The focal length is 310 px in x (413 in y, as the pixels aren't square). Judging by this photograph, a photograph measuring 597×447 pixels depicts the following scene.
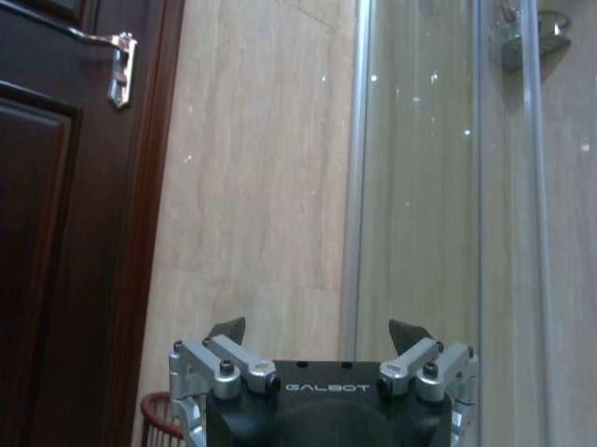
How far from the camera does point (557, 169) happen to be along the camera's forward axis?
117.7 centimetres

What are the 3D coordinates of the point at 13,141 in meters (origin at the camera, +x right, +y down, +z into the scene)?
(-0.616, -0.135, 0.640)

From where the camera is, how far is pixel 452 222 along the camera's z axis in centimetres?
112.0

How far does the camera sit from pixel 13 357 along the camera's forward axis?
24.22 inches

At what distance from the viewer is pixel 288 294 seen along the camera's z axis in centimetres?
78.6

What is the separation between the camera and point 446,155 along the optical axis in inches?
44.72

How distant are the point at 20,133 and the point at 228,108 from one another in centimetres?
43.7

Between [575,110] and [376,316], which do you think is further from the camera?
[575,110]

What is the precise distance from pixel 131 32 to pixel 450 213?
1.088 meters

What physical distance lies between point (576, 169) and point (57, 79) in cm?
163.2

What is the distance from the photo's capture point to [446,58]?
1186 millimetres

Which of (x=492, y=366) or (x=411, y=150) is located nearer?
(x=411, y=150)

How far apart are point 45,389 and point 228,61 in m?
0.682

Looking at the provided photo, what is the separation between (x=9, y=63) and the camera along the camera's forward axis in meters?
0.646

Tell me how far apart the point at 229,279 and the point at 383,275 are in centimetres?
47.2

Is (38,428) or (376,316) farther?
(376,316)

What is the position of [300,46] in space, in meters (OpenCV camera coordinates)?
(-0.010, -0.387, 0.869)

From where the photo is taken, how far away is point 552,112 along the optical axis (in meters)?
1.222

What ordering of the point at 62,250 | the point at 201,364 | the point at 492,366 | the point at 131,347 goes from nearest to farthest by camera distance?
the point at 201,364 < the point at 131,347 < the point at 62,250 < the point at 492,366

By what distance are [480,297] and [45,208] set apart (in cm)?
135.4

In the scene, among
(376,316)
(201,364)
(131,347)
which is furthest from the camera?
(376,316)

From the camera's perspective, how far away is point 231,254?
2.391 feet

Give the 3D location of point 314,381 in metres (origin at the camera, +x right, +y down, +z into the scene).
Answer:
(0.004, 0.049, 0.128)
